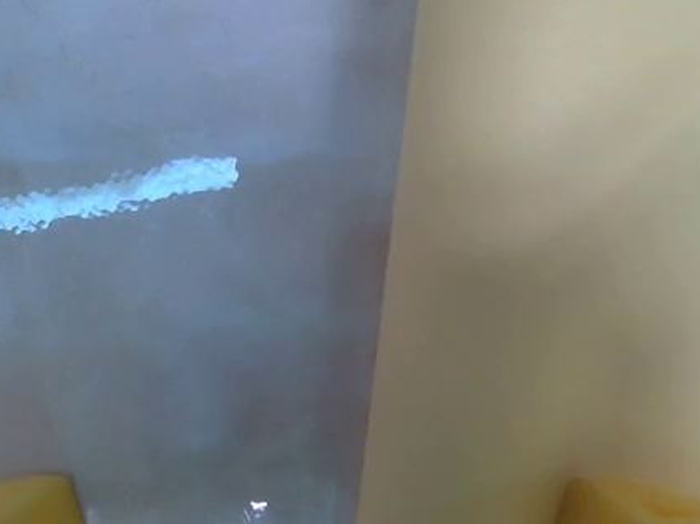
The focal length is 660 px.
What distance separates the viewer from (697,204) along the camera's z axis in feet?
0.284

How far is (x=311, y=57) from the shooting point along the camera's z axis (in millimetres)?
80

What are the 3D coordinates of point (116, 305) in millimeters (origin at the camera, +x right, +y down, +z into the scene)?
(-31, 6, 86)

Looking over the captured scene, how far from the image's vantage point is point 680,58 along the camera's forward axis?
82 millimetres

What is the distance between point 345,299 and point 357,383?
12 millimetres

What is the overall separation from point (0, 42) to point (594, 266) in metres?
0.081

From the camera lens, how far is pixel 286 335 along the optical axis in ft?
0.288

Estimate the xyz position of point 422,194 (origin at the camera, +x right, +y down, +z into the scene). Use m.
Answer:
(0.009, -0.009, 0.085)

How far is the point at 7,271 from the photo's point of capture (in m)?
0.084

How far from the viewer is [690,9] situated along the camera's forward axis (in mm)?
81

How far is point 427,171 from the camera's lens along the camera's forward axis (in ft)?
0.275

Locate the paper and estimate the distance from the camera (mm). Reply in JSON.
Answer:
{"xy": [622, 194], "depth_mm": 86}

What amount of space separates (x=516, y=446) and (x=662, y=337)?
0.025 metres

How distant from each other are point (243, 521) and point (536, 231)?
0.058m

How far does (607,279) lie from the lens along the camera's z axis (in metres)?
0.088
